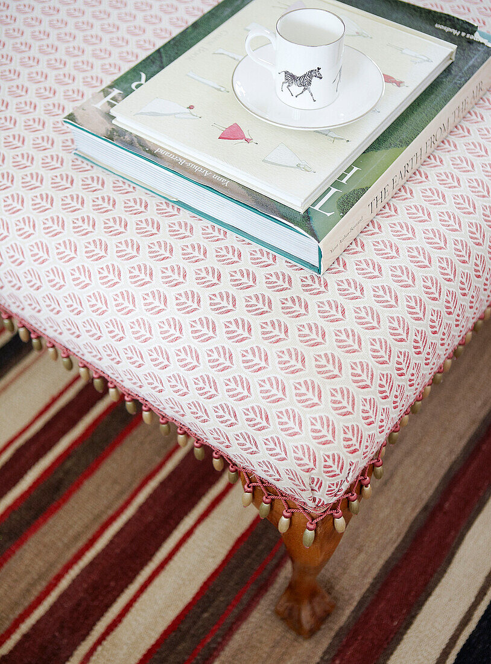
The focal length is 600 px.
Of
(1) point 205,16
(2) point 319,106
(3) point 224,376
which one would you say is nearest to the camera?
(3) point 224,376

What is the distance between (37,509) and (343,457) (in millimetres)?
505

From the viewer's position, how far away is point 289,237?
0.48 m

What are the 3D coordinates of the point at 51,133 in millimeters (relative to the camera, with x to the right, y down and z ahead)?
(-188, -193, 587)

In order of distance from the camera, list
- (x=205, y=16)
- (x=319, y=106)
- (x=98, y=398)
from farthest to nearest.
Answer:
(x=98, y=398)
(x=205, y=16)
(x=319, y=106)

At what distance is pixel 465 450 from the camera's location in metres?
0.81

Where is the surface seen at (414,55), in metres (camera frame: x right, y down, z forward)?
(0.16, -0.26, 0.58)

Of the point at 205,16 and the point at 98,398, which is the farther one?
the point at 98,398

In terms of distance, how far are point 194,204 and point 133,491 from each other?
426mm

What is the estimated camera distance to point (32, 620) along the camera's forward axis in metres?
0.70

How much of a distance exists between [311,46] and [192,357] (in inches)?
10.7

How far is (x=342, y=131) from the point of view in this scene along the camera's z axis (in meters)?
0.52

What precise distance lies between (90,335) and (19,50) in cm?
37

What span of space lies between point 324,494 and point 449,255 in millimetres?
218

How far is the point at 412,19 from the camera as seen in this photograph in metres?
0.63

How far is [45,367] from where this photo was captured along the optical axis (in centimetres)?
91

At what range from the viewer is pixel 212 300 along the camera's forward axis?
1.55 ft

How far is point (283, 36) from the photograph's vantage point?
1.71ft

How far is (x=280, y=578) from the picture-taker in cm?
71

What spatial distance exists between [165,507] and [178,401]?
34cm

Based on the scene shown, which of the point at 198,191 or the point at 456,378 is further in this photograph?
the point at 456,378

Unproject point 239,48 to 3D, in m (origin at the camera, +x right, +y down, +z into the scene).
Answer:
(-0.01, -0.28, 0.60)

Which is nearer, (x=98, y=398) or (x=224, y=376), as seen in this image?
(x=224, y=376)
